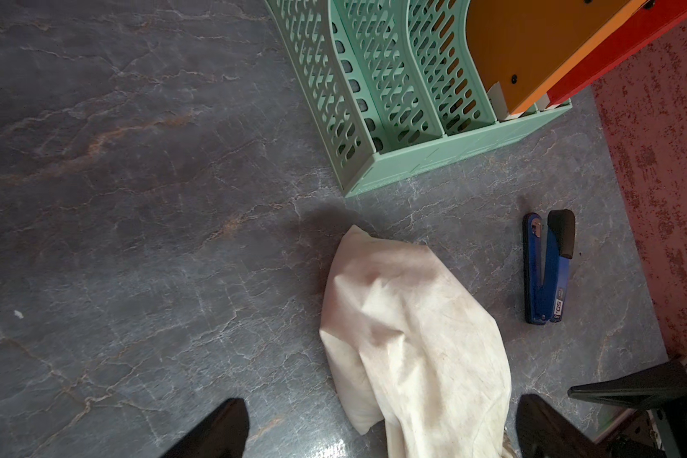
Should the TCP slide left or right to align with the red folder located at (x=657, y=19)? right
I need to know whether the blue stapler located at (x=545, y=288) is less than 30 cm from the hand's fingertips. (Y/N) N
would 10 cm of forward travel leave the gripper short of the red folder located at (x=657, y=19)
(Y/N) Y
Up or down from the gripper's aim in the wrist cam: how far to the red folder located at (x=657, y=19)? up 14.5 cm
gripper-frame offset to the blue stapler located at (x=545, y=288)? right 22.5 cm, down 13.2 cm, forward 26.1 cm
